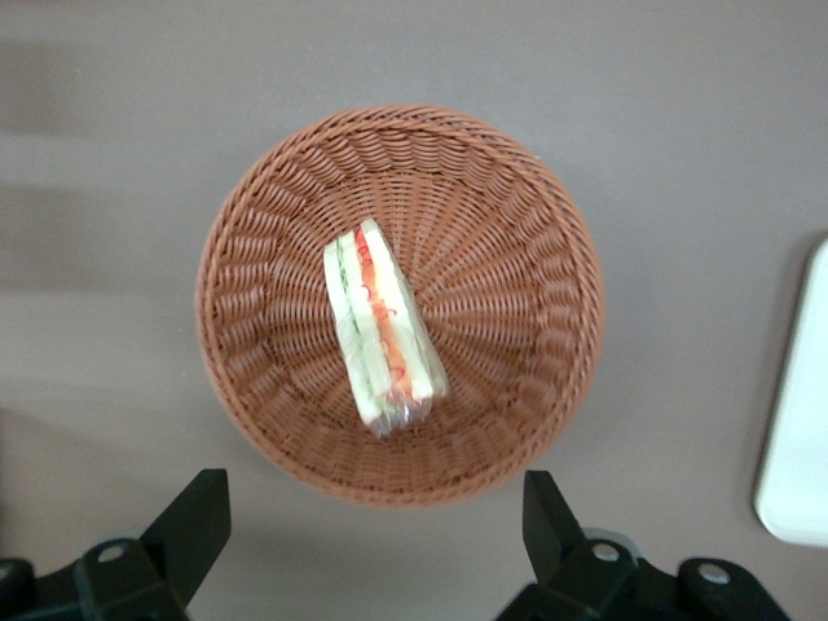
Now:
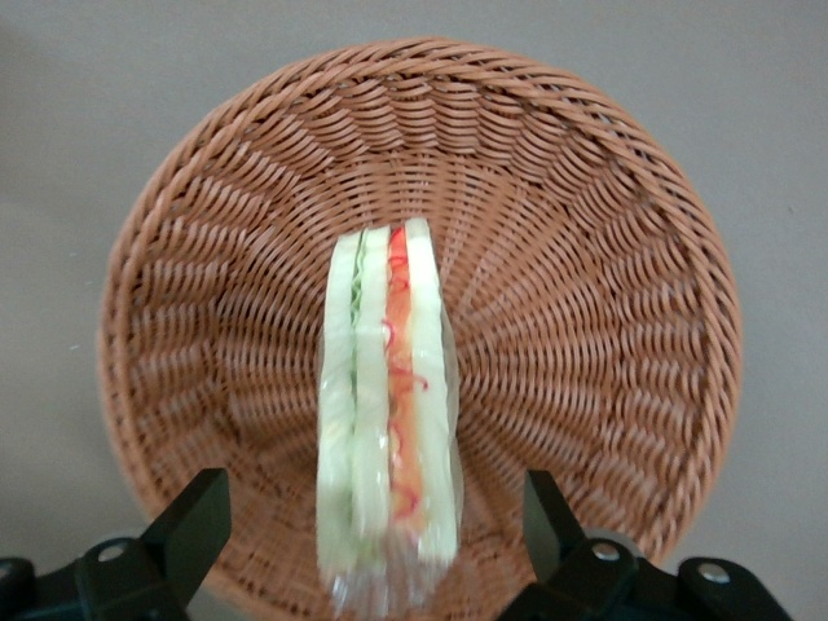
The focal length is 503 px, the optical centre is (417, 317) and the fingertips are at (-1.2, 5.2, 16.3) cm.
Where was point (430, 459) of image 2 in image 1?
[405, 347]
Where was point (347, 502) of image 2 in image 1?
[367, 383]
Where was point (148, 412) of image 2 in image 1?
[244, 391]
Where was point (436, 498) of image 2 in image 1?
[414, 365]
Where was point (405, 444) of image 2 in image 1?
[390, 345]
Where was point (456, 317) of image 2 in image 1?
[413, 273]
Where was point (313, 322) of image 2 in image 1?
[326, 307]
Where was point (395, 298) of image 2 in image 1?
[365, 270]
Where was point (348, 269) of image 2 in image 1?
[335, 264]
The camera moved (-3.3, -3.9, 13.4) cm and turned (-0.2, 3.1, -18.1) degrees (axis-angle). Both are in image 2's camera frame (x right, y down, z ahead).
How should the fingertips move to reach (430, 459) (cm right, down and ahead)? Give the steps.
Match in image 1: (405, 347)
Lens distortion: small
Without the rotation = (405, 347) rotated by (0.2, -3.1, 18.1) degrees = (370, 336)
Shift in y = 336 − 459 = -123 px
Pixels from centre = 336 − 317 = 19 px
Depth = (focal length × move down − pixels from centre × move ahead) / shift = (503 × (-3.9) − 19 × 13.4) / (-123) = (-1961.7 − 254.6) / (-123) = -2216.3 / (-123) = 18.0 cm
Right of the camera = (x − centre x) × depth / focal length = (430 − 417) × 18.0 / 503 = 0.5 cm
Down from the camera = (y − centre y) × depth / focal length = (459 − 317) × 18.0 / 503 = 5.1 cm
Offset = (right, down, depth) − fingertips = (0.5, 5.1, 18.0) − (-1.2, 5.2, 16.3) = (1.7, -0.1, 1.7) cm
Is that point where the fingertips would close? no
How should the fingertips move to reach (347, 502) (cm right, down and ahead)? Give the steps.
Match in image 1: (367, 383)
Lens distortion: small
Without the rotation = (367, 383) rotated by (0.2, -3.1, 18.1) degrees = (322, 359)
Shift in y = 359 − 502 = -143 px
Pixels from centre = 359 − 317 = 42 px
Depth = (focal length × move down − pixels from centre × move ahead) / shift = (503 × (-3.9) − 42 × 13.4) / (-143) = (-1961.7 − 562.8) / (-143) = -2524.5 / (-143) = 17.7 cm
Right of the camera = (x − centre x) × depth / focal length = (347 − 417) × 17.7 / 503 = -2.5 cm
Down from the camera = (y − centre y) × depth / focal length = (502 − 317) × 17.7 / 503 = 6.5 cm
Offset = (right, down, depth) − fingertips = (-2.5, 6.5, 17.7) − (-1.2, 5.2, 16.3) = (-1.3, 1.3, 1.4) cm
Is that point where the fingertips would close? maybe
